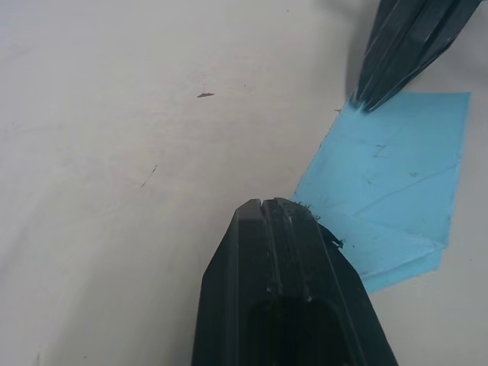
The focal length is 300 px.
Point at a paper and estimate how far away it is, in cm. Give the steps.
Position in the image: (378, 183)
Edge pixels: (304, 174), (453, 198)
Apparent size = √((453 − 304)² + (198 − 174)²) = 151 px
Actual size ≈ 5.1 cm
Distance = focal length × actual size ÷ apparent size = 300 × 5.1 ÷ 151 = 10.1 cm
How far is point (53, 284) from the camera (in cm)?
10.0
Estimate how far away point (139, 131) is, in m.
0.135
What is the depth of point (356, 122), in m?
0.121
